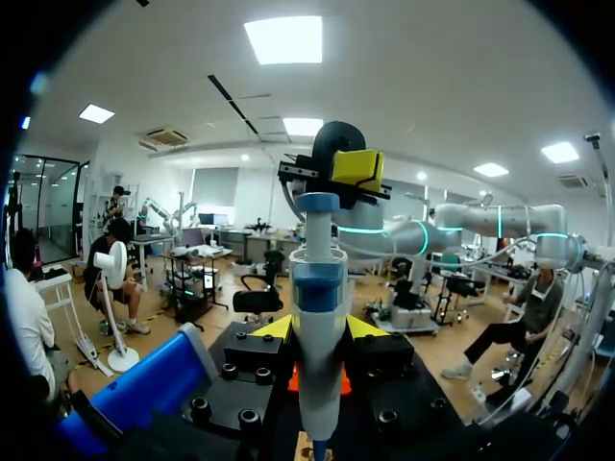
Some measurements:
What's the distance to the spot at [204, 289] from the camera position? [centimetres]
231.9
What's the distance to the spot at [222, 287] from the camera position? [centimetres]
292.9
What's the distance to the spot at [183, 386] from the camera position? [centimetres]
15.3
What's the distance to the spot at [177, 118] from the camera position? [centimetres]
215.1
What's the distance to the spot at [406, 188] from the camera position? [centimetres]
523.8
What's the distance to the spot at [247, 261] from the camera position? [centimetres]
394.6
